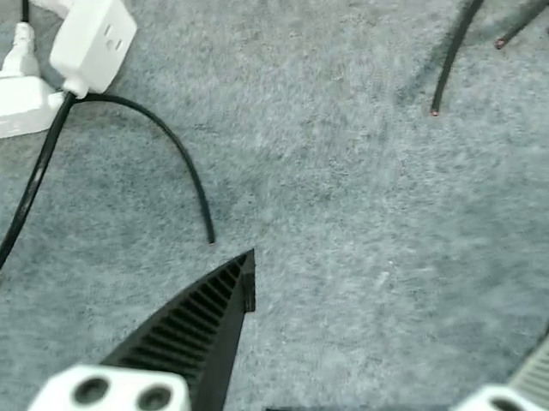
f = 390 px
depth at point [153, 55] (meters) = 0.219
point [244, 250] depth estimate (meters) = 0.195
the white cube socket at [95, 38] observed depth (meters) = 0.193
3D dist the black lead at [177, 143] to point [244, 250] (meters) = 0.066
